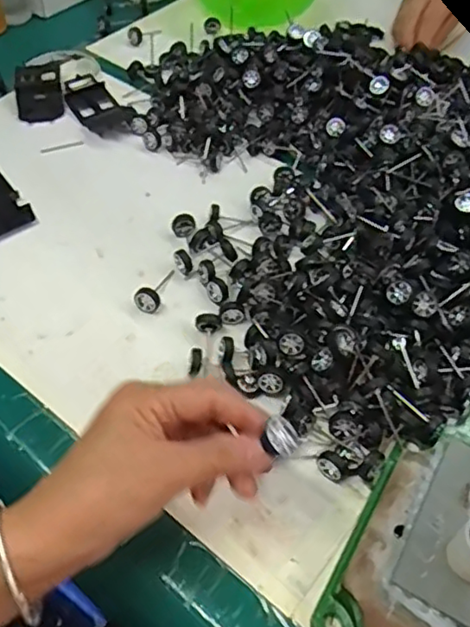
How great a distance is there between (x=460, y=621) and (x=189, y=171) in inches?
16.43

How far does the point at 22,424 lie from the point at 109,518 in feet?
0.484

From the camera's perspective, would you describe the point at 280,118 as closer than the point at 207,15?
Yes

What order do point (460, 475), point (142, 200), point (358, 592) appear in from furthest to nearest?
point (142, 200)
point (460, 475)
point (358, 592)

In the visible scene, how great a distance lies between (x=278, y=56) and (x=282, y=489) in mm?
447

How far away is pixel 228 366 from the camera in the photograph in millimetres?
438

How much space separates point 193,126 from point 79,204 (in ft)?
0.467

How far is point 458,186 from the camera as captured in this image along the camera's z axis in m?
0.481

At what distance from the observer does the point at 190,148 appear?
1.934 feet

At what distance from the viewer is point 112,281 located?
492 millimetres

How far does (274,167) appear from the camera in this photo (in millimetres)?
577

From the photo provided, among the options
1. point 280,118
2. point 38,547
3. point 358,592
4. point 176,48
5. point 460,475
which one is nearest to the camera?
point 38,547

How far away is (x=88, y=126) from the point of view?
617 mm

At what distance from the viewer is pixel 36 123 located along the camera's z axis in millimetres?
622

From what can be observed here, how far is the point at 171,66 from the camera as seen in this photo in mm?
676

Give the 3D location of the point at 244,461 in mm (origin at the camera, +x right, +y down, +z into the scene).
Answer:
(5, 74, 314)

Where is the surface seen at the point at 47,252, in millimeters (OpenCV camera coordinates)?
(-157, -51, 509)

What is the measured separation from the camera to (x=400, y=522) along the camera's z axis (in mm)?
355

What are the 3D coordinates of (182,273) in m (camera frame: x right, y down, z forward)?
(-0.043, -0.033, 0.503)

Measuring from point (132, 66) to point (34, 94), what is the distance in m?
0.113

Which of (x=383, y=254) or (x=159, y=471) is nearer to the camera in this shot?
(x=159, y=471)

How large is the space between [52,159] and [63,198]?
0.066m

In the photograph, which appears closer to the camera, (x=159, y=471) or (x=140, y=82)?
(x=159, y=471)
